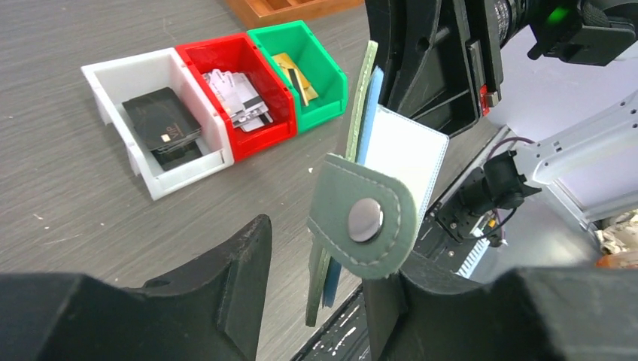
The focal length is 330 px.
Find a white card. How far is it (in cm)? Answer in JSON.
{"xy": [402, 153], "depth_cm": 19.1}
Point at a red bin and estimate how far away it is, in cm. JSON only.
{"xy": [202, 54], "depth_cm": 49.5}
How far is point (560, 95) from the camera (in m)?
0.722
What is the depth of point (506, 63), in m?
0.757
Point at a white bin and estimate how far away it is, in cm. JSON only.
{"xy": [113, 79], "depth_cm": 42.3}
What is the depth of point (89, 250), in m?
0.388
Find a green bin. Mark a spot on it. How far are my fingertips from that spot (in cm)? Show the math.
Where the fingertips would meet: at (313, 221), depth ≈ 14.9 cm
Green bin: at (325, 64), depth ≈ 58.1 cm
Ahead = object depth − fingertip depth = 58.1 − 14.9 = 43.2 cm
Right of the fingertips ≈ 1.4 cm
Down from the fingertips ≈ -23.0 cm
Straight-line distance = √(ahead² + right² + down²) = √(43.2² + 1.4² + (-23.0)²) = 49.0 cm
